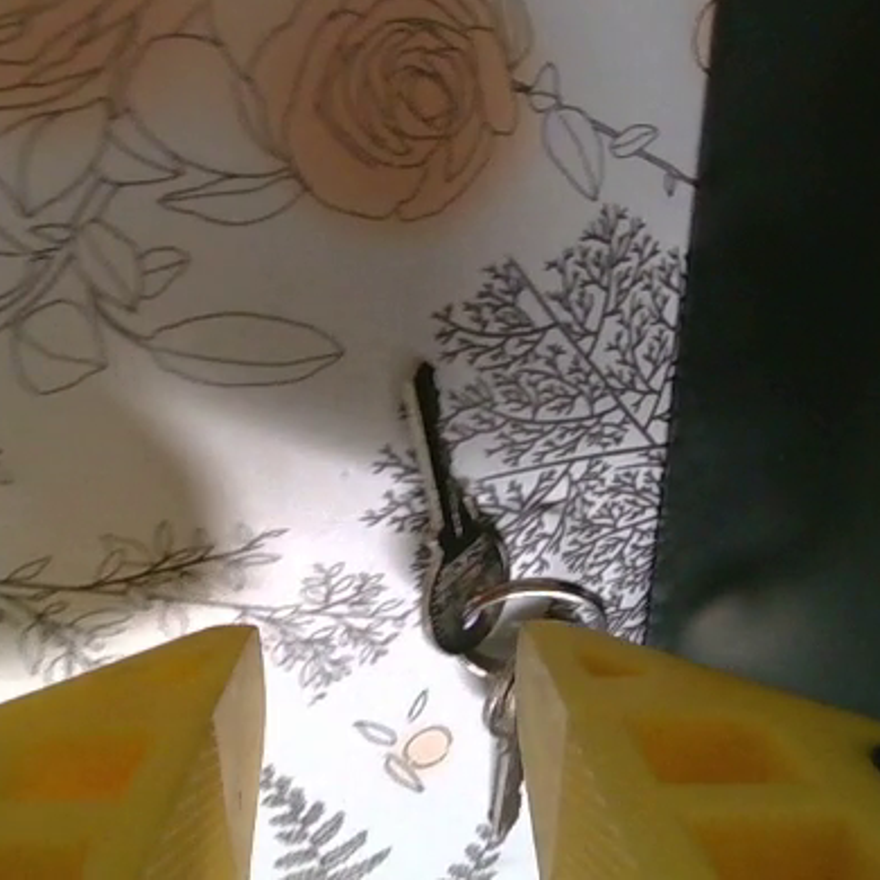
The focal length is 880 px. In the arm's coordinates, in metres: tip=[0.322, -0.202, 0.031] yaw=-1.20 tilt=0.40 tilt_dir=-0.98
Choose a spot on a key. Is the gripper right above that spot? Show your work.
Key: pixel (429, 452)
Where the gripper would land: (340, 576)
Gap right in the picture ≈ 0.012 m
Gap up in the picture ≈ 0.016 m
Picture right, in the arm's axes = (cos(yaw), sin(yaw)) = (cos(-1.20), sin(-1.20)) = (0.362, -0.932)
Picture up, in the arm's axes = (-sin(yaw), cos(yaw)) = (0.932, 0.362)
Move = gap right * picture right + gap up * picture up = 0.012 * (0.362, -0.932) + 0.016 * (0.932, 0.362) = (0.019, -0.005) m
Goal = tip + move = (0.322, -0.202) + (0.019, -0.005) = (0.341, -0.207) m
Length of the move = sqrt(0.019^2 + (-0.005)^2) = 0.01965 m
Lined up (within 0.02 m)? 0.01965 < 0.02, so yes
